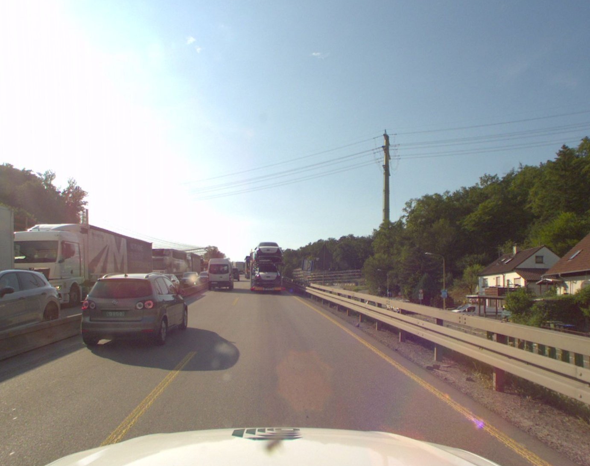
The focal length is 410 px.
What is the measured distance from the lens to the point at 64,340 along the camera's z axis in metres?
9.08

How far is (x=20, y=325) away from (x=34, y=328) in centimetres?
166

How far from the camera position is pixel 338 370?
21.5 feet

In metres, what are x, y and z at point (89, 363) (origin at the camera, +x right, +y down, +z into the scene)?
(-3.64, 2.25, 6.81)

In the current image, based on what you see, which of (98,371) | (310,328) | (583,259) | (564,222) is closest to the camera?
(98,371)

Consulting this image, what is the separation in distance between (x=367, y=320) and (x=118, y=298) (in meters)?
8.89

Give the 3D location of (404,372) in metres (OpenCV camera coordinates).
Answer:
(1.62, 2.10, 6.26)

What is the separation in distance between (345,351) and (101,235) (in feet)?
60.2

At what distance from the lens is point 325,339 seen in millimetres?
9571

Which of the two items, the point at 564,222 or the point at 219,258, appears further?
the point at 564,222

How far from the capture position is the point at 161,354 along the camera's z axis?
301 inches

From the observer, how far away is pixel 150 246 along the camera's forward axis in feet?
108

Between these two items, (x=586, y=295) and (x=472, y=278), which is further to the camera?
(x=472, y=278)

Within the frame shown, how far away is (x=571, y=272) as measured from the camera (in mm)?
39981

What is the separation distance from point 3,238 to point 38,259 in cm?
370

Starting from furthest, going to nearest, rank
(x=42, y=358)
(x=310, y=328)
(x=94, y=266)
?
(x=94, y=266) > (x=310, y=328) > (x=42, y=358)

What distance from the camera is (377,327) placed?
11.7 m

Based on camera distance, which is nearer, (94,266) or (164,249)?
(94,266)

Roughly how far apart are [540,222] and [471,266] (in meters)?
13.7

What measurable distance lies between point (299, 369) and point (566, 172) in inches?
3005

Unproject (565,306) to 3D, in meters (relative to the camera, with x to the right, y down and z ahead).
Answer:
(17.79, 4.92, 28.92)

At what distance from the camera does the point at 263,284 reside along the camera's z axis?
30627 millimetres

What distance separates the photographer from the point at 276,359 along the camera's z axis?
7209mm
